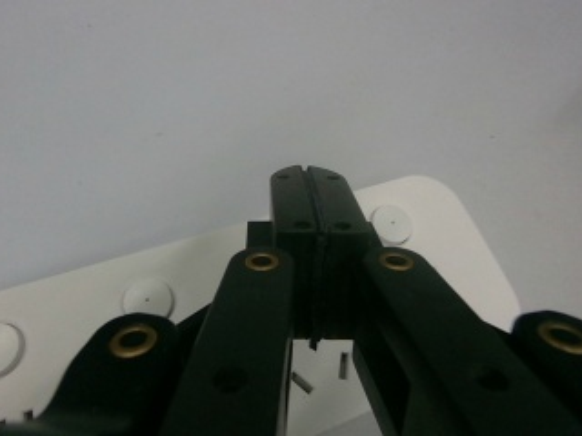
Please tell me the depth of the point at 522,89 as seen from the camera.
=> 22.8 cm
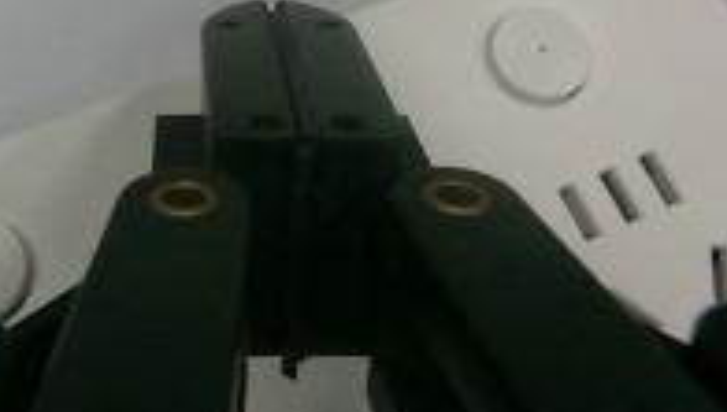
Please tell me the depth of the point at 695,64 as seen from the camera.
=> 12.4 cm
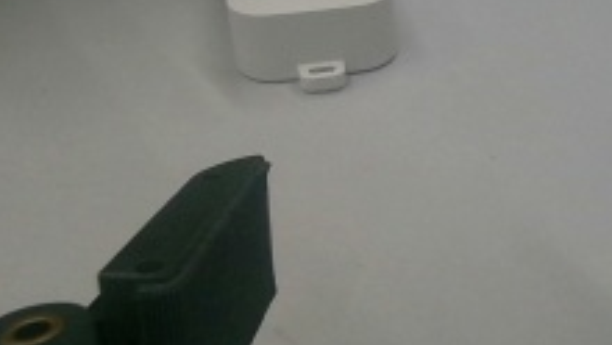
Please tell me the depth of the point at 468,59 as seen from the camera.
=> 25.1 cm
